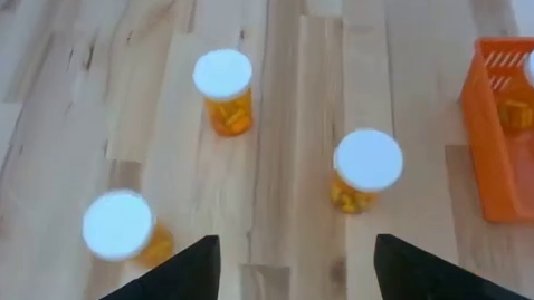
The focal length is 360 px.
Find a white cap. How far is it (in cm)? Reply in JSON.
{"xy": [369, 153], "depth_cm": 24.5}
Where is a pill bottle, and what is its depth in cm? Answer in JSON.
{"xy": [222, 68], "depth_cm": 27.4}
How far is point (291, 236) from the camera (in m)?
0.29
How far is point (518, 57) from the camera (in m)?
0.30
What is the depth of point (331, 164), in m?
0.32
